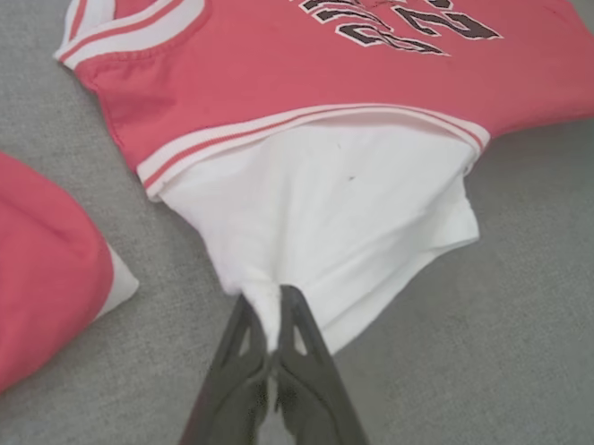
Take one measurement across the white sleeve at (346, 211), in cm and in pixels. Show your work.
Actual span ~ 7.3 cm
Edge pixels: (289, 129), (401, 290)
Span in pixels = sqrt((401 - 289)**2 + (290 - 129)**2) = 196 px
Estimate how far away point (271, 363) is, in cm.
8.2
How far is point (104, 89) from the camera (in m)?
0.187
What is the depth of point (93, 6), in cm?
22.2
